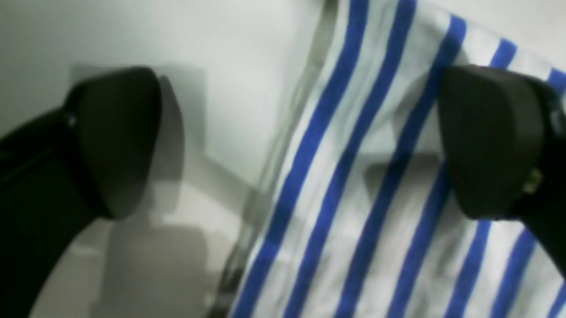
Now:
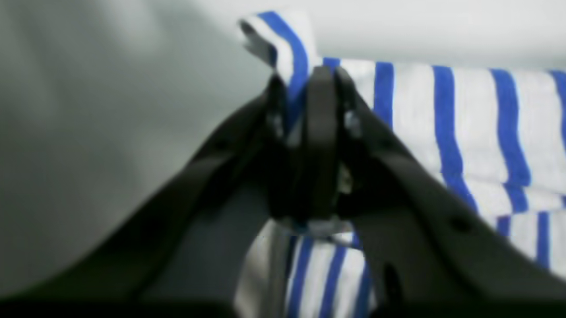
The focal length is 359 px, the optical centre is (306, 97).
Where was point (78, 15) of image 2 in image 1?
out of view
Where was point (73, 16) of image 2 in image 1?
out of view
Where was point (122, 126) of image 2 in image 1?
out of view
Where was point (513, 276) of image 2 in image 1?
on the gripper
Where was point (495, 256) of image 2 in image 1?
on the gripper
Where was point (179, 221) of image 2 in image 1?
on the gripper
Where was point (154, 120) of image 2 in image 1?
out of view
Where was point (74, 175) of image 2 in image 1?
out of view
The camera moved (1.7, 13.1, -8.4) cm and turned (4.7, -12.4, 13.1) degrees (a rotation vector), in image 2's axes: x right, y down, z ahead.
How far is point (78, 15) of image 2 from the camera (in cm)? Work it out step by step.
Same point in image 1: out of view, so can't triangulate
Depth ≈ 23.7 cm
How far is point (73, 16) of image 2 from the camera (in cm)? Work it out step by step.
Same point in image 1: out of view, so can't triangulate
Depth ≈ 23.7 cm
